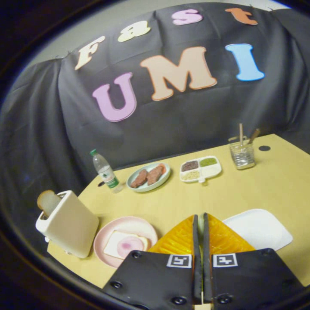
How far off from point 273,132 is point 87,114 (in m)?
1.265

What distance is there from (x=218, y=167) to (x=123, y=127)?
0.666 metres

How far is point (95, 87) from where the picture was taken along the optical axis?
82.7cm

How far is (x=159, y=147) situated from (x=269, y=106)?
731 mm

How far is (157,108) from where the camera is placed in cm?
79.0

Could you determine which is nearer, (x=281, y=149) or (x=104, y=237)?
(x=104, y=237)

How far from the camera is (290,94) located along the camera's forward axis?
1.513 feet

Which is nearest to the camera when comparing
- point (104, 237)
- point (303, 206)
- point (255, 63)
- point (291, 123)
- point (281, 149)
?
point (303, 206)

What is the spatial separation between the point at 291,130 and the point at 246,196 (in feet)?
2.309

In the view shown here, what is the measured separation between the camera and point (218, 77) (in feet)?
2.013

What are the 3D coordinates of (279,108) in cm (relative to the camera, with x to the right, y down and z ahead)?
(67.3, -33.1, 53.2)

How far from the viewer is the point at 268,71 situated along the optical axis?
47.2cm

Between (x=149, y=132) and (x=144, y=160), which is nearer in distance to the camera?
(x=149, y=132)

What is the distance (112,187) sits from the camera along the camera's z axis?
619 millimetres

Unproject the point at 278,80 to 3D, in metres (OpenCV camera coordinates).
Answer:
(0.631, -0.523, 0.457)

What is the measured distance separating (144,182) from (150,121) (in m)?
0.429

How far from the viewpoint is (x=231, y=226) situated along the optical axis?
236mm

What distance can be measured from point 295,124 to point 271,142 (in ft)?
1.021

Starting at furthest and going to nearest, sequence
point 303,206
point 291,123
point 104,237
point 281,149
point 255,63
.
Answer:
point 291,123, point 255,63, point 281,149, point 104,237, point 303,206

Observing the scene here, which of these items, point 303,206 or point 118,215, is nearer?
point 303,206

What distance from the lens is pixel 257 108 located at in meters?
0.599

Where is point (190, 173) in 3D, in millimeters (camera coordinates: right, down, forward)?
(133, 83, 526)

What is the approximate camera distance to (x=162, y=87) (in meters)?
0.722
